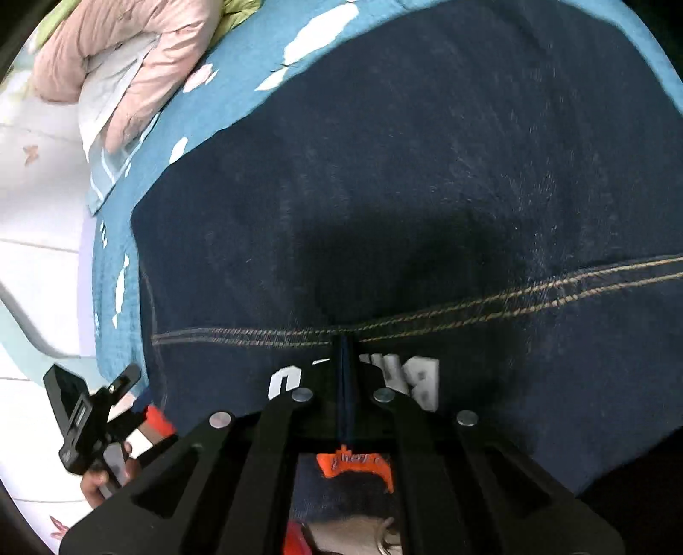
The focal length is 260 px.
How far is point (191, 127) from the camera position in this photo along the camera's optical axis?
27.6cm

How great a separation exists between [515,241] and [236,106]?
0.956 ft

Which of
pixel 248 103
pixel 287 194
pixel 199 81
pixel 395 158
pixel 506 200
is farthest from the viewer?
pixel 199 81

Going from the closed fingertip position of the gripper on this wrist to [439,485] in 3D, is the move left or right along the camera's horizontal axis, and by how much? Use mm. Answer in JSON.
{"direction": "right", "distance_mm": 20}

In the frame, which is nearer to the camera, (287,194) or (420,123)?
(420,123)

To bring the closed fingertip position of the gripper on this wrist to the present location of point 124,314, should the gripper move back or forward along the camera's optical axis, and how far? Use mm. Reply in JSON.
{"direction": "forward", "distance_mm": 192}

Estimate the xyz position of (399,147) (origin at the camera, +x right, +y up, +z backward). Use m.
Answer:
(0.029, 0.066, -0.119)

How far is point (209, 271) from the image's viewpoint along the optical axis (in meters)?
0.174

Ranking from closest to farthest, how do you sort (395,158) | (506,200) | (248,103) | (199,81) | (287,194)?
(506,200) → (395,158) → (287,194) → (248,103) → (199,81)

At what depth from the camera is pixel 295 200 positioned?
14.4cm

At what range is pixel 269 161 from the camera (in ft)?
0.501

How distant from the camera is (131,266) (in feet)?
1.047

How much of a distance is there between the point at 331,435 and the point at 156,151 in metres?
0.484

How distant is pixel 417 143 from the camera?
0.116m

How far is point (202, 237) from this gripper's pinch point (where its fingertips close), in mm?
133

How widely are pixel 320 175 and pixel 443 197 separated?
6.7 cm

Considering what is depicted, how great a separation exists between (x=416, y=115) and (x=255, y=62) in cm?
26.4

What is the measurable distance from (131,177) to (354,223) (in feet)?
1.787

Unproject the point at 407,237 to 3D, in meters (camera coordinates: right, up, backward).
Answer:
(0.030, 0.019, -0.117)

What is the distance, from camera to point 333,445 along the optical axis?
0.064 meters

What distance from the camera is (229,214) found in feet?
0.538

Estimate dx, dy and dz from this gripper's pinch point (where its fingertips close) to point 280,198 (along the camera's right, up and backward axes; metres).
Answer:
(-0.038, 0.084, -0.019)

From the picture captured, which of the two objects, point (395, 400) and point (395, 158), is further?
point (395, 158)

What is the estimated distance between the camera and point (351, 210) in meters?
0.129

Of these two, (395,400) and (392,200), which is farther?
(392,200)

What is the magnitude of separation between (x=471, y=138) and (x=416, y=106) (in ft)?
0.116

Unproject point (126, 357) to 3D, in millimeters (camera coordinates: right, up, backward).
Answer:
(-356, -130, -312)
